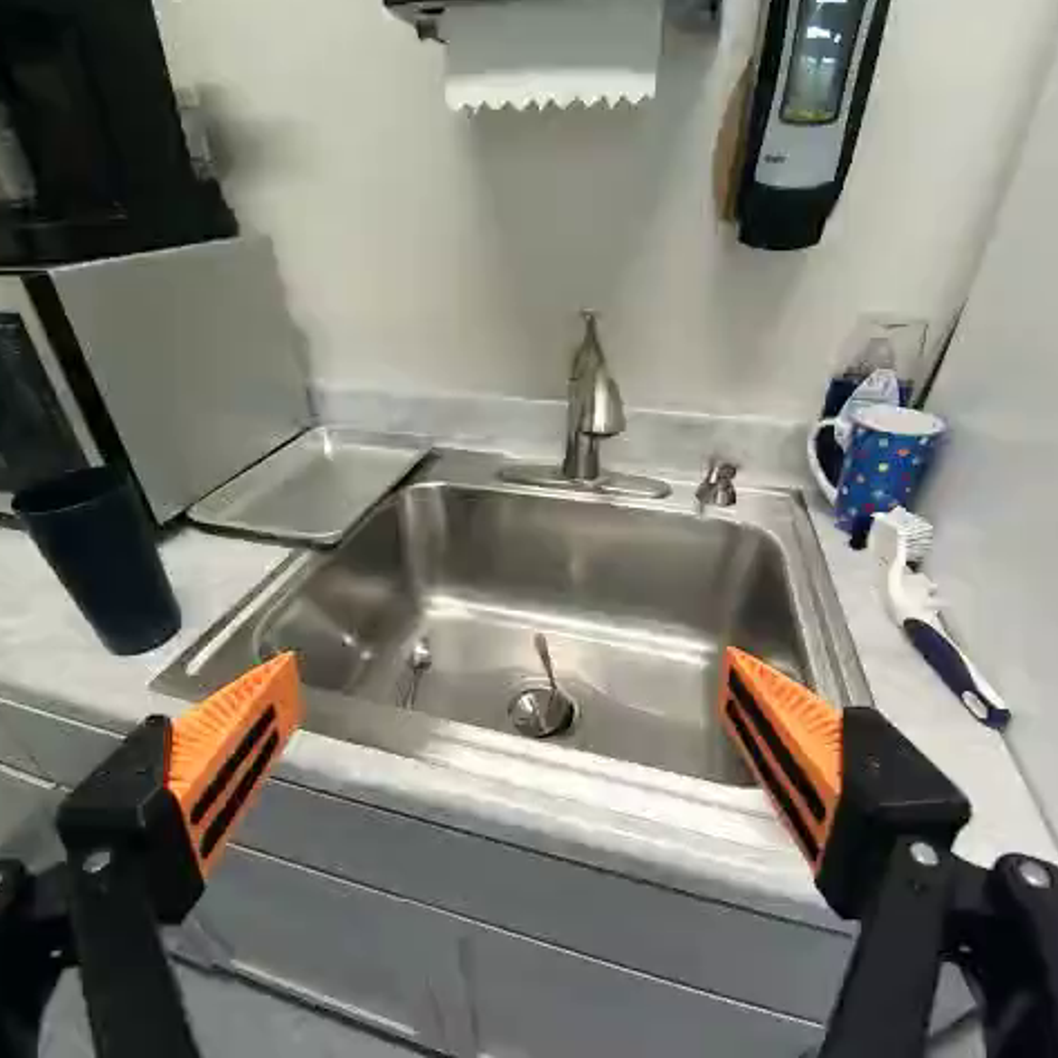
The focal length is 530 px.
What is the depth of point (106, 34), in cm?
53.1
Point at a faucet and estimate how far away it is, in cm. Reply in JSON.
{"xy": [593, 405], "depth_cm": 55.5}
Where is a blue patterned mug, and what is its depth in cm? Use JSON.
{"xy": [886, 464], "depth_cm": 60.0}
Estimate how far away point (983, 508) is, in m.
0.504
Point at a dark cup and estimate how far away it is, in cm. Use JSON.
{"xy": [106, 555], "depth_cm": 46.1}
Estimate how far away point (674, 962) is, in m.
0.440
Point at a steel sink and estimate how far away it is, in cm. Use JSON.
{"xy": [607, 573], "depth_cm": 79.8}
